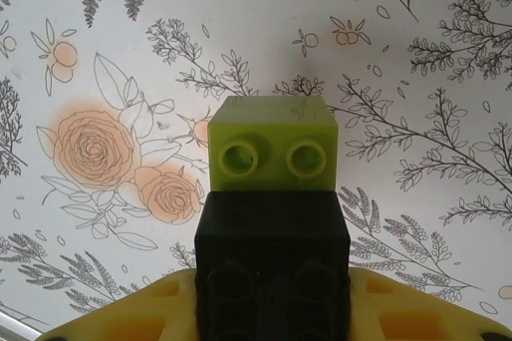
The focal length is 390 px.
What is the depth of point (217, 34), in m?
0.162
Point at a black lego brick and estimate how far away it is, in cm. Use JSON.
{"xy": [271, 247], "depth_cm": 7.9}
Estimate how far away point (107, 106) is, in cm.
17.3
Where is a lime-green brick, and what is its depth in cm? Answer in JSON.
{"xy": [271, 143], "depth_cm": 9.3}
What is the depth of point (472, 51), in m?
0.160
